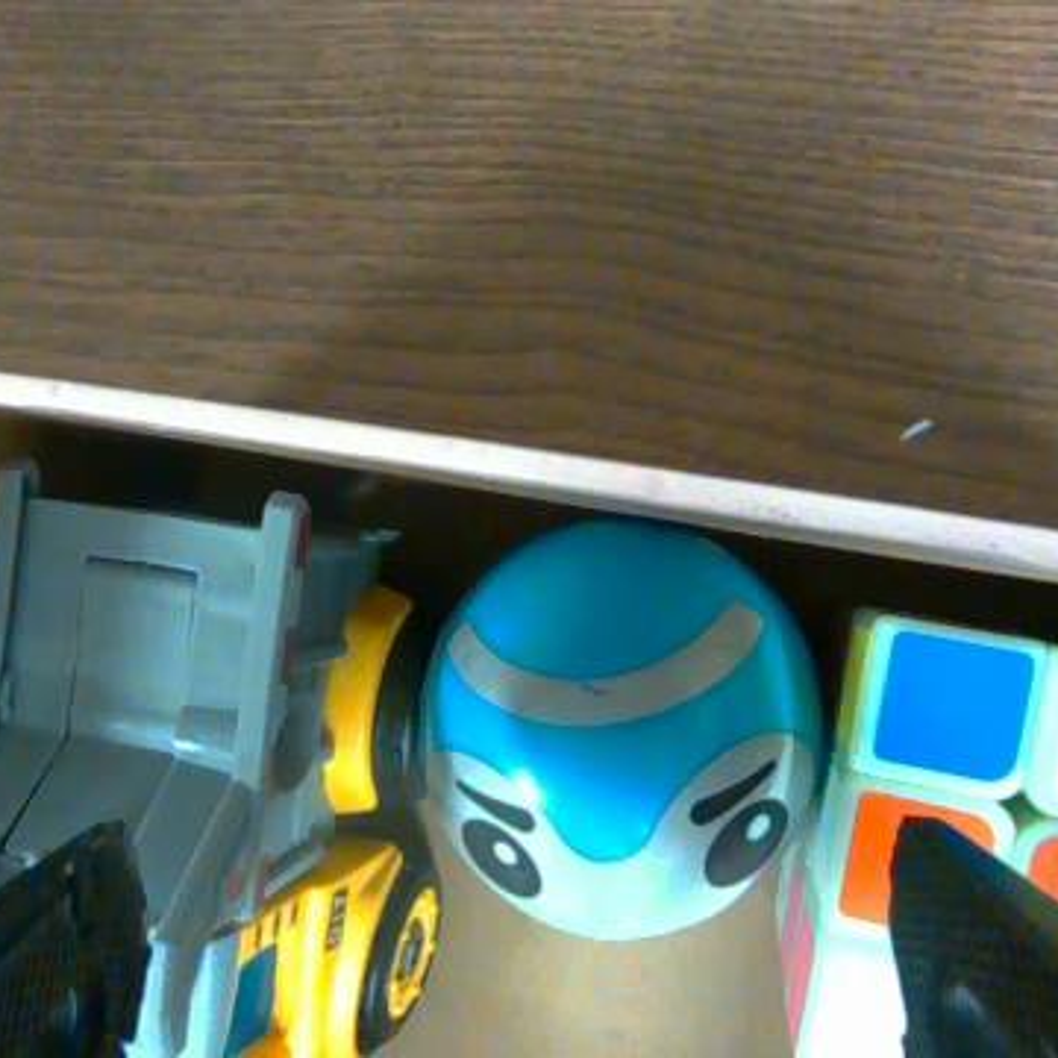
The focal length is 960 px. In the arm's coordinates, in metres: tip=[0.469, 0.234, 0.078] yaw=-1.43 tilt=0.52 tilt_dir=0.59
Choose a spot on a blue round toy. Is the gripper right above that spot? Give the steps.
Blue round toy: pixel (621, 695)
Spot straight below the gripper: (539, 812)
Offset right in the image ≈ 0.010 m
Offset up in the image ≈ 0.014 m
Image right, in the arm's axes = (cos(yaw), sin(yaw)) = (cos(-1.43), sin(-1.43)) = (0.140, -0.990)
Image up, in the arm's axes = (-sin(yaw), cos(yaw)) = (0.990, 0.140)
Move = offset right × image right + offset up × image up = 0.010 × (0.140, -0.990) + 0.014 × (0.990, 0.140) = (0.015, -0.008) m
Goal = tip + move = (0.469, 0.234) + (0.015, -0.008) = (0.484, 0.226) m
Length of the move = √(0.015² + (-0.008)²) = 0.017 m
Lined up (within 0.02 m)? 0.017 < 0.02, so yes
